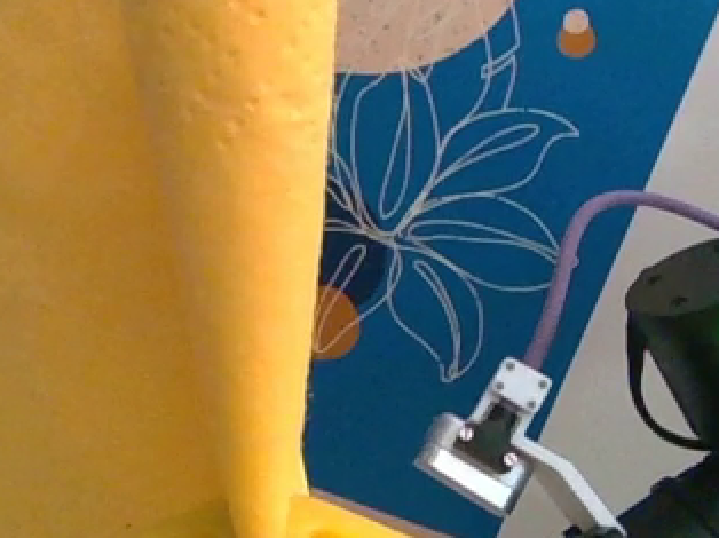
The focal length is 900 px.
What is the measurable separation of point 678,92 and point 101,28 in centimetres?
62.3

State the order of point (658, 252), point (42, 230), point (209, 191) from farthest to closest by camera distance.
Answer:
point (658, 252) > point (42, 230) > point (209, 191)

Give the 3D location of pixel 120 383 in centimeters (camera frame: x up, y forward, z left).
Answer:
(-1.4, 10.5, 2.8)

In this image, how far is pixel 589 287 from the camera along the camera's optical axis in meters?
0.701

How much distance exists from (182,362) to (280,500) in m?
0.032

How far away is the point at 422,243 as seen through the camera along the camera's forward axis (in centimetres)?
69.0

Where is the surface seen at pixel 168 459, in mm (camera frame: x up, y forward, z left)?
(-22, 106, 23)

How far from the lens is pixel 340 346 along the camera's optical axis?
2.333 ft

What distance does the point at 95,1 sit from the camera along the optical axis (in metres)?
0.099

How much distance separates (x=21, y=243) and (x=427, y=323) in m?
0.610

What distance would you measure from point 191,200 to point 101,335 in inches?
1.69

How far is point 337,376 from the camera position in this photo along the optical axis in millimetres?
718

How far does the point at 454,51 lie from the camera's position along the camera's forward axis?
655 mm

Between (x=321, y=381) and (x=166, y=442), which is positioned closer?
(x=166, y=442)

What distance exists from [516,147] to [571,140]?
0.128 feet

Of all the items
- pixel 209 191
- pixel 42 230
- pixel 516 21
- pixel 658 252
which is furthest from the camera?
pixel 658 252

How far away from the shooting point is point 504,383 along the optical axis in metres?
0.374

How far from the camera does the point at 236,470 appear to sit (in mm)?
73

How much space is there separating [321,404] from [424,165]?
0.205 m

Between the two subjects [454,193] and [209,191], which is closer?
[209,191]

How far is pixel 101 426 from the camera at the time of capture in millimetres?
107

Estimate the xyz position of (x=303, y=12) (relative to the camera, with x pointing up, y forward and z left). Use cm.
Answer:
(1.9, 6.4, 0.4)
